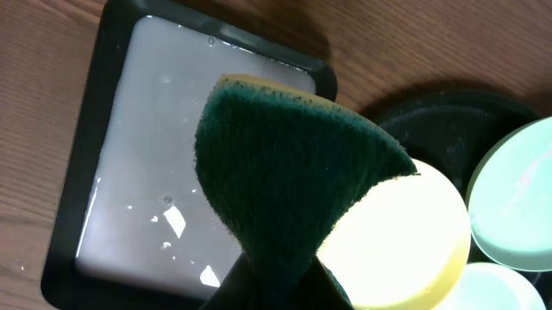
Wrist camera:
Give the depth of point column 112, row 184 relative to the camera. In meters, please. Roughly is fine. About 0.26 metres
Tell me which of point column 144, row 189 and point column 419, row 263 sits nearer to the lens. Point column 144, row 189
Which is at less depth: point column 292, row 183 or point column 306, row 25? Point column 292, row 183
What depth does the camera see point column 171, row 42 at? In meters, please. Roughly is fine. About 0.24 metres
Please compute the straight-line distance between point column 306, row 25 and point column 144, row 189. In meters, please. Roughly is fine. About 0.22 metres
